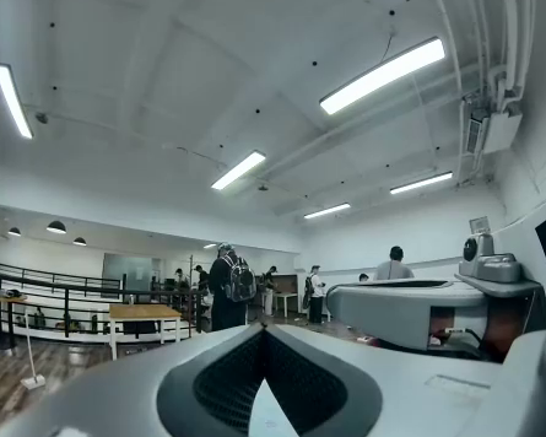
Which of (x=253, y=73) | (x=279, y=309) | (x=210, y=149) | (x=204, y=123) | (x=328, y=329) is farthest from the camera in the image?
(x=279, y=309)

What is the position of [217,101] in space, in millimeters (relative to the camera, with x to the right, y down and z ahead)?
(-772, -1701, 2396)

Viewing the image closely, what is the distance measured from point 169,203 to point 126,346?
287.7cm

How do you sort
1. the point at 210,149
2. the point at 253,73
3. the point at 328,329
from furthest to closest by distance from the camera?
the point at 328,329 > the point at 210,149 > the point at 253,73

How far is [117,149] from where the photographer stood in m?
2.86

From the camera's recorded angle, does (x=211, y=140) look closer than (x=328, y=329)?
Yes

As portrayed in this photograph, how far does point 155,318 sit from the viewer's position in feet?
6.74

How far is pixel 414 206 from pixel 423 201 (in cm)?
29.3

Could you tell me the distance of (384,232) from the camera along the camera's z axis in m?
4.69

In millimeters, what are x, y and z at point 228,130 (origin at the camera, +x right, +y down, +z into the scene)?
(-723, -1478, 2926)

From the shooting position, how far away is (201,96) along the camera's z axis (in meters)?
2.29

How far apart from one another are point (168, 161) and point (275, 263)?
15.517ft

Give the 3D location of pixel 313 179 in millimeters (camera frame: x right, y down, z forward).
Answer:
(917, -883, 4154)

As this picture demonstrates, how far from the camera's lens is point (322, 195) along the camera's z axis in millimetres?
4747

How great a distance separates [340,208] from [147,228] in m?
4.15

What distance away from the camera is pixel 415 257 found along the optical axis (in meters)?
4.06

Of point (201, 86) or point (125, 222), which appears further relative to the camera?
point (125, 222)

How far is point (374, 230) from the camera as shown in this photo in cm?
486.5

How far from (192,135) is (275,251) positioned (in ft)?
12.44

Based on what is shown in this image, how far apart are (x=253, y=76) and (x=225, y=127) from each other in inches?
38.92

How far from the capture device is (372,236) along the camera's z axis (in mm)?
4865

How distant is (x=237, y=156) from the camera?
3.52 metres

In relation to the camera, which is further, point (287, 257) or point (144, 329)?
point (287, 257)
